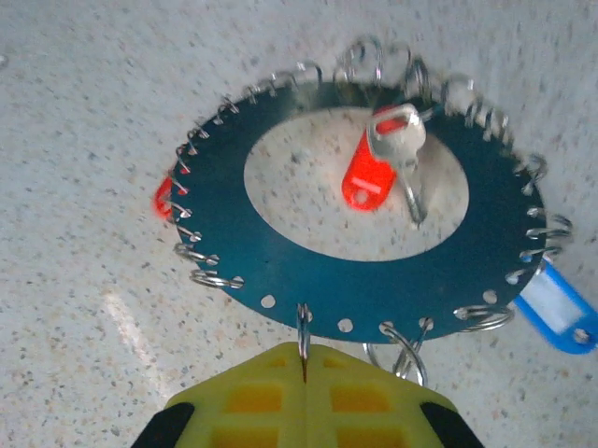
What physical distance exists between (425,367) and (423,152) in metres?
0.099

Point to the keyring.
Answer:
(280, 271)

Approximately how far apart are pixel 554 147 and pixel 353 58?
0.355ft

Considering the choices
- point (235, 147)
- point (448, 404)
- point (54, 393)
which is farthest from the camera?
point (54, 393)

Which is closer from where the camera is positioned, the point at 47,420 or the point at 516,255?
the point at 516,255

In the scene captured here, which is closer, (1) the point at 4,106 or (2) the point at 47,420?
(2) the point at 47,420

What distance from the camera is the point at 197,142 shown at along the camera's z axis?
153 mm

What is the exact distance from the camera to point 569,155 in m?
0.168

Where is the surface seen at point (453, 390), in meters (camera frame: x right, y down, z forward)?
(0.064, 0.068, 0.152)

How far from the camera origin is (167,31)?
21.6cm

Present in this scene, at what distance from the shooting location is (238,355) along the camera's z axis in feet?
0.548

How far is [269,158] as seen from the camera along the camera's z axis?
7.39 inches

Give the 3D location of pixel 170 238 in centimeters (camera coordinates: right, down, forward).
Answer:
(-6.6, 0.5, 18.5)

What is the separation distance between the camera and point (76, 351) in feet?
0.583

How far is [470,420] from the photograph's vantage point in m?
0.149

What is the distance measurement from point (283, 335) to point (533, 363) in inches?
4.17

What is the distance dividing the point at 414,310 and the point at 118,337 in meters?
0.144

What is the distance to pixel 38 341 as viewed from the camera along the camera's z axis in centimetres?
18.2
